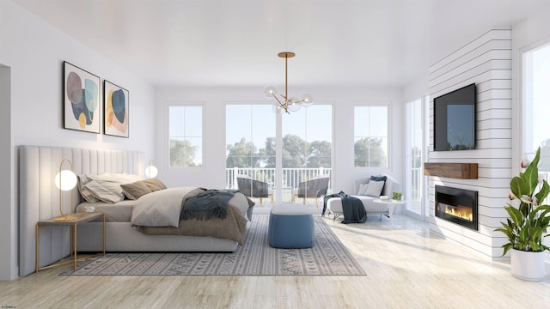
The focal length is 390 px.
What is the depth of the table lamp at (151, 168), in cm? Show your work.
Edges: (151, 159), (151, 178)
Physical span ≈ 33.0 cm
Span in the image = 178 − 159 = 19 px
Depth = focal length × physical span ÷ span in the image = 390 × 33.0 ÷ 19 = 677.4 cm
